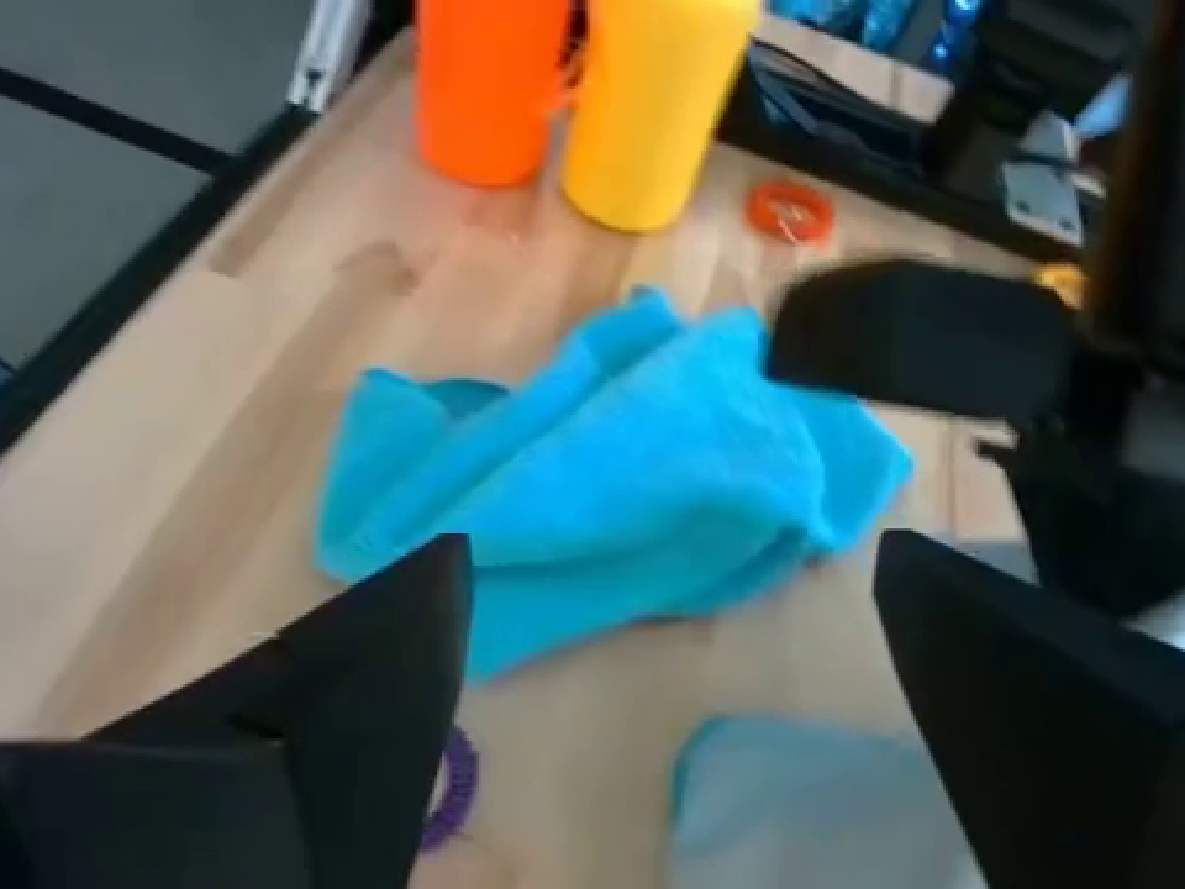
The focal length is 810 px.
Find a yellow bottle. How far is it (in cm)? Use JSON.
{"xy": [665, 45], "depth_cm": 35.2}
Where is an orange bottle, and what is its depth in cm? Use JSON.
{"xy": [490, 40], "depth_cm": 36.6}
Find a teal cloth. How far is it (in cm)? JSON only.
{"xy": [645, 480], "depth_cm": 29.5}
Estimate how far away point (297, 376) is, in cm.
34.1
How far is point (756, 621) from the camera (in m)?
0.325
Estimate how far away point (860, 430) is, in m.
0.375
